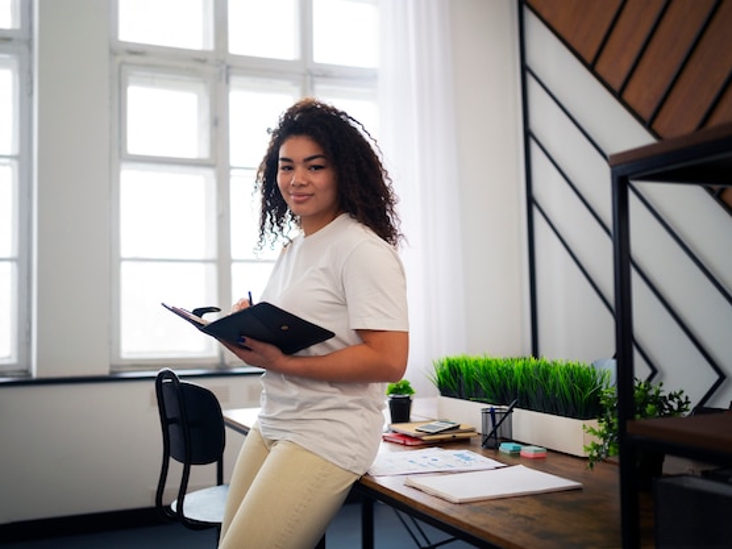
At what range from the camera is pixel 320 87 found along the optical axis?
177 inches

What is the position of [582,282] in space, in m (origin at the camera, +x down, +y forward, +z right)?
(0.05, 4.26, 1.26)

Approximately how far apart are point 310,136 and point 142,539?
2.64 m

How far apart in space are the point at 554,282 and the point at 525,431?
2654mm

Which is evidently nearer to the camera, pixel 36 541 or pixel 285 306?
pixel 285 306

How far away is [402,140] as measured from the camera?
4.35 meters

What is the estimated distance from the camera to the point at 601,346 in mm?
4140

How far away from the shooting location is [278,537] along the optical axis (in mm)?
1419

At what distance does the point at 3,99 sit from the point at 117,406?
5.70 ft

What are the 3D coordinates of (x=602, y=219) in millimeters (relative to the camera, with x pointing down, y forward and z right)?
(-309, 4093, 1320)

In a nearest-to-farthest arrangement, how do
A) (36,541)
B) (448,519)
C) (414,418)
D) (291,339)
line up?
(448,519) < (291,339) < (414,418) < (36,541)

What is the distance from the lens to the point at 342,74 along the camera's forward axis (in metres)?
4.52

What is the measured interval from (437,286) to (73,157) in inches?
85.0

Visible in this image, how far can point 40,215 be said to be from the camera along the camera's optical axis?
145 inches

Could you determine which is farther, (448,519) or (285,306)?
(285,306)

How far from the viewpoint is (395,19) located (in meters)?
4.39

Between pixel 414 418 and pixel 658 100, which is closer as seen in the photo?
pixel 414 418

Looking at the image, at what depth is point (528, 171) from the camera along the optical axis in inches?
183

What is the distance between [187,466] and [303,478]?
2.52ft

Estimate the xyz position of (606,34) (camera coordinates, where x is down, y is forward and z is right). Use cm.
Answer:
(-129, 395, 130)

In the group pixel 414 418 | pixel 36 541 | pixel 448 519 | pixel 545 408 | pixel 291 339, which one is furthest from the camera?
pixel 36 541

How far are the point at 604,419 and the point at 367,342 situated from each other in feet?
1.66

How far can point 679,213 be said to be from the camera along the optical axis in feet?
11.7
